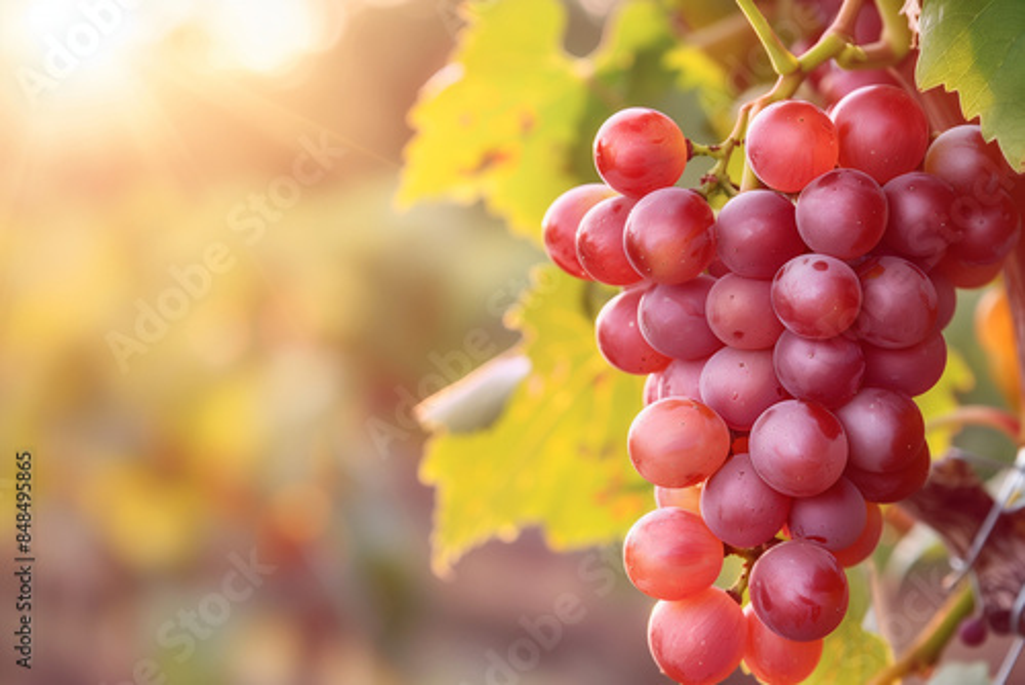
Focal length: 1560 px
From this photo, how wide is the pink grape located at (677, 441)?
1.9 centimetres
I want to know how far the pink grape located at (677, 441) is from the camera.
28.7 centimetres
